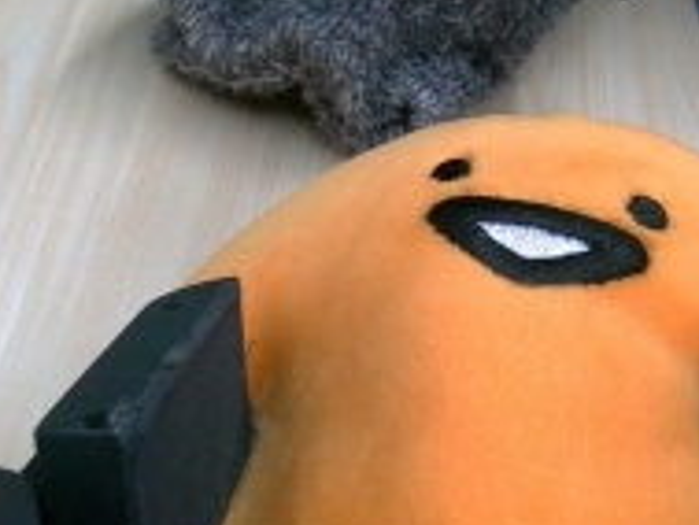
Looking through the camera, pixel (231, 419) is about 9.3 centimeters away.
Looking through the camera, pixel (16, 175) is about 22.9 centimeters away.
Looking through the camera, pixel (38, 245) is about 21.4 centimeters away.
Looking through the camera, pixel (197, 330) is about 8.7 centimeters away.
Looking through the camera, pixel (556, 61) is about 27.6 centimeters away.
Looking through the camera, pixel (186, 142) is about 24.1 centimeters away.
